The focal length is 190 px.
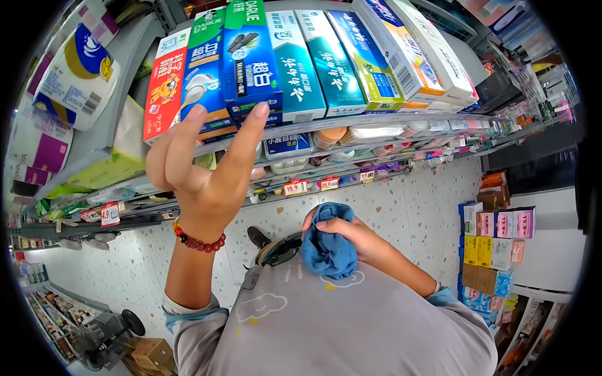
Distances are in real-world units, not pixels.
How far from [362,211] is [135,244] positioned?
73.98 inches

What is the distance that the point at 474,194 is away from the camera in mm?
1559

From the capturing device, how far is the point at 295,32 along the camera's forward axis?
19.7cm

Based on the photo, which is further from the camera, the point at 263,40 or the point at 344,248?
the point at 344,248

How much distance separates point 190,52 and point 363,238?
0.35 m

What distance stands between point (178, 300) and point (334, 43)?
446 millimetres

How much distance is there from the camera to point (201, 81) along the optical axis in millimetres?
144

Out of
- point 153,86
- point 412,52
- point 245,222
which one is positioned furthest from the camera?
point 245,222

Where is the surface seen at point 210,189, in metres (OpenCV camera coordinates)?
(-0.076, 0.002, 0.157)

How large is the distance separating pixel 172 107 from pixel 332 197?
1.35 metres

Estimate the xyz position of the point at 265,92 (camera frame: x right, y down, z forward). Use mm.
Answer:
(-26, -74, 140)

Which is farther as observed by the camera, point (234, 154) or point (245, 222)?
point (245, 222)

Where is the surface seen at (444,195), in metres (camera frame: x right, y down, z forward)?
(1.493, 0.096, 1.556)

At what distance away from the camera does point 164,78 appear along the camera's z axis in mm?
147

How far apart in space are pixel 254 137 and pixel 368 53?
0.19 meters

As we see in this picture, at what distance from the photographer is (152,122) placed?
142 millimetres

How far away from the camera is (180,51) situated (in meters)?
0.15

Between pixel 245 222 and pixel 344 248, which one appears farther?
pixel 245 222

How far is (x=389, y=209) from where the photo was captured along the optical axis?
1457mm

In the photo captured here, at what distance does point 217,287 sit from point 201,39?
1.50 metres

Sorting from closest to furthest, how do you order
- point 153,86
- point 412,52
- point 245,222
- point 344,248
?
point 153,86 → point 412,52 → point 344,248 → point 245,222

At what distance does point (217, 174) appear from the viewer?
0.499 ft

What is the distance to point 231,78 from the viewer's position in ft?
0.45
